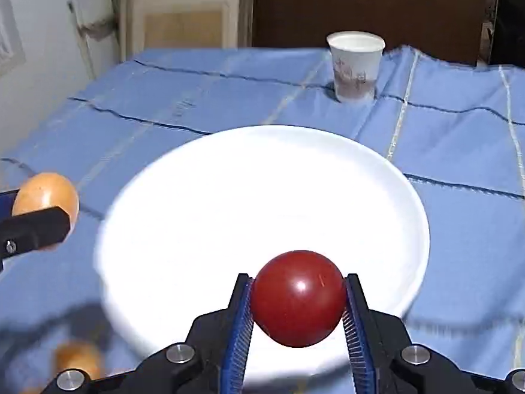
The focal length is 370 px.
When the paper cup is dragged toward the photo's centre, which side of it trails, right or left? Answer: right
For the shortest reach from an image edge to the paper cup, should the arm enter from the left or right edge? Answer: right
